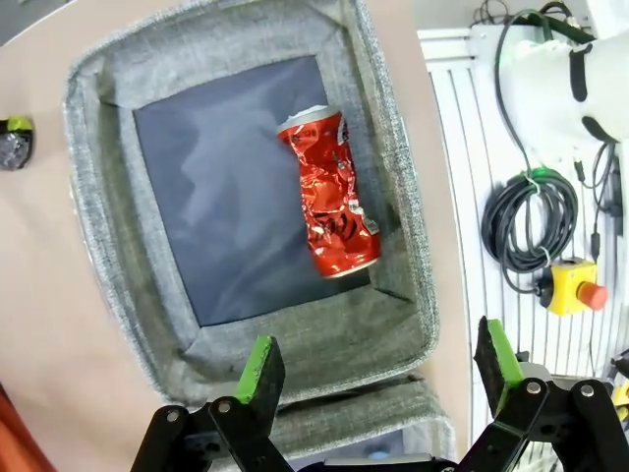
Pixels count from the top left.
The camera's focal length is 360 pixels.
[request] how far is the red can seen at column 329, row 192 from the basket seen at column 109, row 247 in real life
(in centimetres) Answer in JSON.
[reply] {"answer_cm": 16.3}
[request] The spot at column 531, row 456 or the red can seen at column 329, row 192, which one's closer? Answer in JSON.
[reply] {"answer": "red can seen at column 329, row 192"}
[request] i need the depth for the basket seen at column 109, row 247
(in centimetres) Answer in JSON.
[reply] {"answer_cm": 22.5}
[request] What's the z-distance of the spot at column 332, row 177 from the camera? (in centimetres) Answer in JSON.
[reply] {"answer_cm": 24.5}
[request] how far between the spot at column 422, row 64 and the spot at column 531, row 456
(in centimetres) Answer in JSON.
[reply] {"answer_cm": 75.3}
[request] The spot at column 402, row 389 and the spot at column 452, row 75: which of them is farther from the lens? Answer in JSON.
[reply] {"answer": "spot at column 452, row 75"}
[request] So how far away from us is the spot at column 462, row 305 in this picture? (in centimetres) Answer in JSON.
[reply] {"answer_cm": 32.0}
[request] The spot at column 462, row 305 to the spot at column 452, row 75, how far? (in centimetres) Answer in JSON.
[reply] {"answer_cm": 29.2}
